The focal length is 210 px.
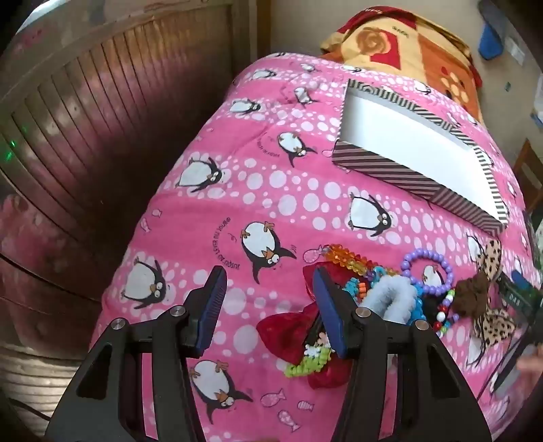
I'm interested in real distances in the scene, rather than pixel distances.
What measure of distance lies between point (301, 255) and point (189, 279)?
0.334 ft

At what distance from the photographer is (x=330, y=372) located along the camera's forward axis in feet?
0.371

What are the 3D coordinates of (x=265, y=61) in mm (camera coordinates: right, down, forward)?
(-7, -380, 386)

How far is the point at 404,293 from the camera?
11.8cm

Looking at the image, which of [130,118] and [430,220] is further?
[130,118]

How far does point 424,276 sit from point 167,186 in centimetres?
30.3

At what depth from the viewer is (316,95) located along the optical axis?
0.327 m

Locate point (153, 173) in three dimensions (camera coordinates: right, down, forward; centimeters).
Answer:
(-22.7, -9.7, 36.3)

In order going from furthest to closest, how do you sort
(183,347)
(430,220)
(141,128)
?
1. (141,128)
2. (430,220)
3. (183,347)

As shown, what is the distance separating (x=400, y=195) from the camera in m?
0.220

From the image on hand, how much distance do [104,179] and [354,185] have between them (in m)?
0.348

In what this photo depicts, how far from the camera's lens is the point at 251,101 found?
29.3 cm

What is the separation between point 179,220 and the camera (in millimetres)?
198

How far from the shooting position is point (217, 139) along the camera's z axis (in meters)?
0.250

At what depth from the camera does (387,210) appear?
20.9 cm

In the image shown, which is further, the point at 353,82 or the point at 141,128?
the point at 353,82

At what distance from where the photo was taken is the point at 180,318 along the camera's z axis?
7.2 centimetres

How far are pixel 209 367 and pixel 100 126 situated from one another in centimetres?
32.1

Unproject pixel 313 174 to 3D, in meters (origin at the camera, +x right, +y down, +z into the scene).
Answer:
(0.050, -0.054, 0.230)

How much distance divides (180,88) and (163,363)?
1.542 ft

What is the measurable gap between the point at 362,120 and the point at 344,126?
4.9 cm

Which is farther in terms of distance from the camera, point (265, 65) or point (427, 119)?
point (265, 65)

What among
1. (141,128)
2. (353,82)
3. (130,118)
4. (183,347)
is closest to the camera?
(183,347)
